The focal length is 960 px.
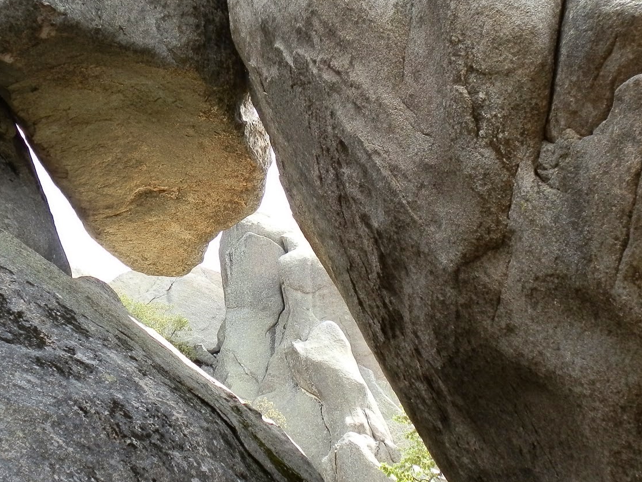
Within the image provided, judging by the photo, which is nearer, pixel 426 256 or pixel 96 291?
pixel 426 256

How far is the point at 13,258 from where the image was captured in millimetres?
6467

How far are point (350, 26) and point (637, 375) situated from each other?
9.13 ft

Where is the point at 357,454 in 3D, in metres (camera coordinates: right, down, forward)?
(0.84, 5.11, 23.24)

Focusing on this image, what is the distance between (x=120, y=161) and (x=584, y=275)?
6.19m

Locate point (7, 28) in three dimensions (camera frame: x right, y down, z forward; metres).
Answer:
(-2.76, -1.88, 8.18)

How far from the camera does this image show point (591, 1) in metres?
5.00

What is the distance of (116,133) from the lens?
31.9 ft

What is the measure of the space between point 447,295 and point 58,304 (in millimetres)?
2476

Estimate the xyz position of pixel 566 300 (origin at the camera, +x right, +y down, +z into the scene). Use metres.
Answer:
(1.28, 0.31, 5.19)

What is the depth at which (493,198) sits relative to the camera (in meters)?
5.46

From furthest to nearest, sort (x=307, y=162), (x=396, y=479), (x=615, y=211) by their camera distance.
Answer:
1. (x=396, y=479)
2. (x=307, y=162)
3. (x=615, y=211)

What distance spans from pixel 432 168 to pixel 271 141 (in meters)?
2.45

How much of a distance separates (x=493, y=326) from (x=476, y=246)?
0.47 metres

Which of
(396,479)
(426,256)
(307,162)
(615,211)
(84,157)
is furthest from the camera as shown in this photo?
(396,479)

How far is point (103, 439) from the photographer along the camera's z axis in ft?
15.9

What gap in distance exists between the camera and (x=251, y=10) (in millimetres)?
7293

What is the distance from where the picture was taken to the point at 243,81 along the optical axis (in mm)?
9295

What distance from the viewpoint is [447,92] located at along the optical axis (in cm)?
554

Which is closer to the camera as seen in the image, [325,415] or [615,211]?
[615,211]

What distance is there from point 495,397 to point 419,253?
0.99m

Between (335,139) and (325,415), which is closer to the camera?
(335,139)

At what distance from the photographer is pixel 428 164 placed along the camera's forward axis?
577cm
